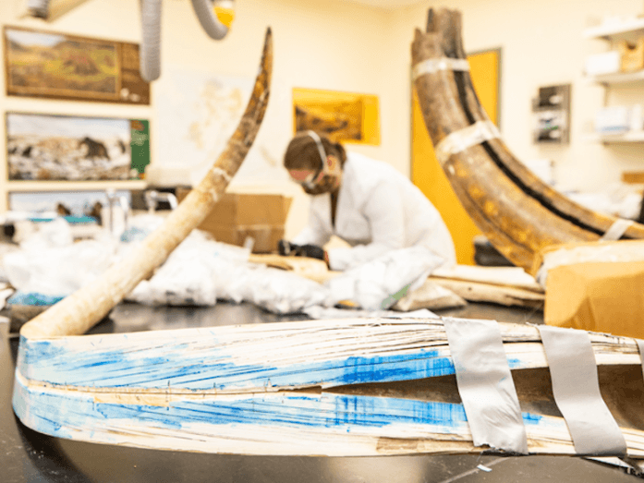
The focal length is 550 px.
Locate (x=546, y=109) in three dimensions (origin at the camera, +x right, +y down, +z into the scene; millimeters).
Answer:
(2048, -1205, 5025)

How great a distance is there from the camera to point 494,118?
550 centimetres

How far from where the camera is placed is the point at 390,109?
647 centimetres

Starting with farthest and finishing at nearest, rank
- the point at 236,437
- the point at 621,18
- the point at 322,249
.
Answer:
the point at 621,18
the point at 322,249
the point at 236,437

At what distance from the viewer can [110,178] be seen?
15.7 feet

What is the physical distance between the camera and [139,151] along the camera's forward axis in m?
4.90

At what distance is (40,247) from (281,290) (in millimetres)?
784

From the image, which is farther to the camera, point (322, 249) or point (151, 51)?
point (322, 249)

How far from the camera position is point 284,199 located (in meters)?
2.69

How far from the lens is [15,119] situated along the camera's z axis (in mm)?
4361

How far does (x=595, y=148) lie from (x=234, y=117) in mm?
3321

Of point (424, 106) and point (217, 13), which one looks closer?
point (424, 106)

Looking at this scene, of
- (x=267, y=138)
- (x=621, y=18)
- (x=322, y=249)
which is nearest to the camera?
(x=322, y=249)

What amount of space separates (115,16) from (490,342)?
16.7 feet

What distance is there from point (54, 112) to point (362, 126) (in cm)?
323

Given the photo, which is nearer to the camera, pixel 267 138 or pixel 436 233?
pixel 436 233

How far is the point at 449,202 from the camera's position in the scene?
19.1ft

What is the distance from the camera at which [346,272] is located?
52.3 inches

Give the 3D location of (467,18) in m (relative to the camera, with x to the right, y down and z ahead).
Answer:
(1.50, -2.31, 5.70)

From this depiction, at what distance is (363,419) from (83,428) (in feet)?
0.93

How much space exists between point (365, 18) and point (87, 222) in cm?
480

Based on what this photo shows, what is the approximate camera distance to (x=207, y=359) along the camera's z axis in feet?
1.71

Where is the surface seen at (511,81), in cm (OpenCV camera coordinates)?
(184, -156, 536)
